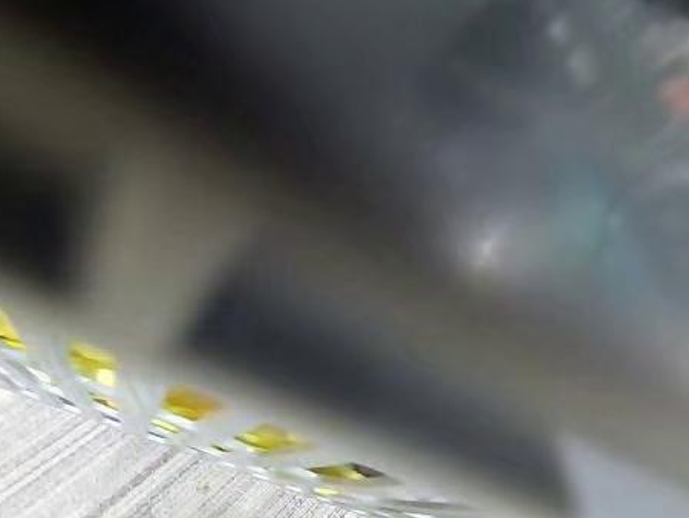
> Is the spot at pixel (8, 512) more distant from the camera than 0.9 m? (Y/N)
N
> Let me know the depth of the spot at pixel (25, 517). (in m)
0.559 m
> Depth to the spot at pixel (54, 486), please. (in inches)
23.0 in
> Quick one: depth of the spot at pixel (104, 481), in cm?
60.3 cm
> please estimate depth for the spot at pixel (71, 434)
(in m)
0.616 m
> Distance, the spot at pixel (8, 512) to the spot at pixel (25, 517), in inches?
0.8 in
